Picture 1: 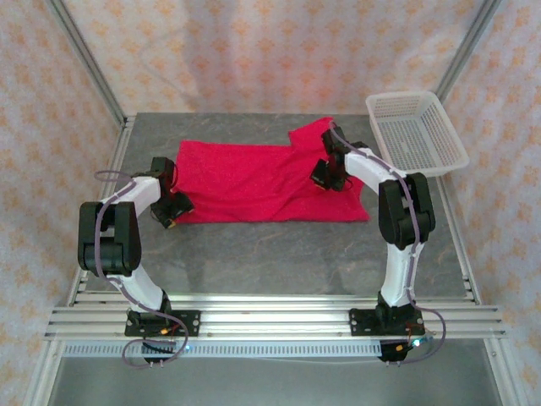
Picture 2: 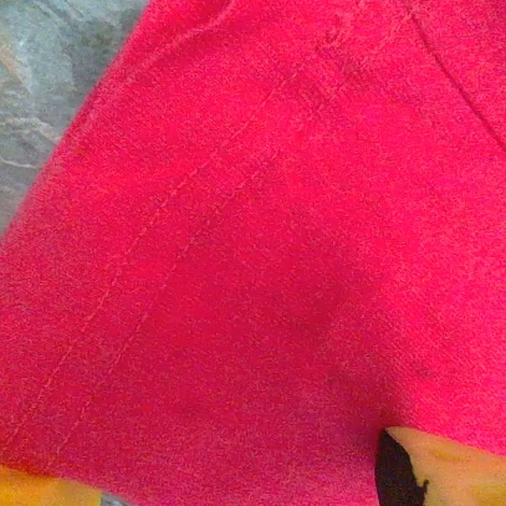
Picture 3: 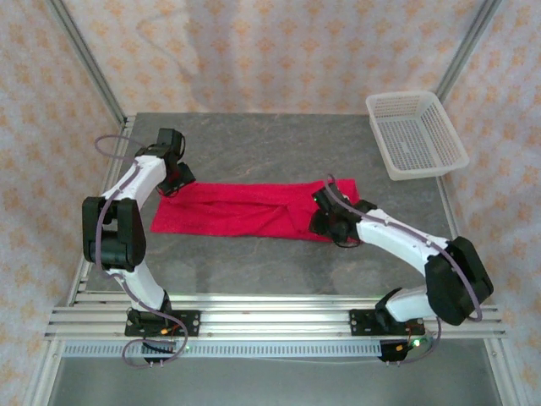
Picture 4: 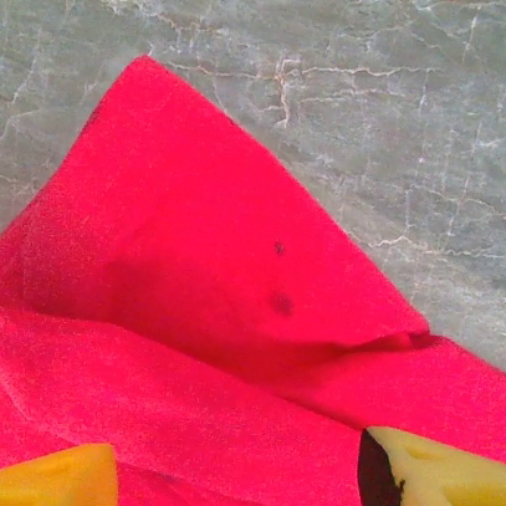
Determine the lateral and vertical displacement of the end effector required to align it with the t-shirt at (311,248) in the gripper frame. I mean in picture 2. Move 1.3 cm right and 3.8 cm up.
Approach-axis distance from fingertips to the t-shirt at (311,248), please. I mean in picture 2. The t-shirt at (311,248) is 1.2 cm ahead.
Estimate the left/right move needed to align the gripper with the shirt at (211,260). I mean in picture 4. For the shirt at (211,260): 0.8 cm left.
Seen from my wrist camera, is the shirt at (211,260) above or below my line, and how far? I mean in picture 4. It's 0.6 cm up.
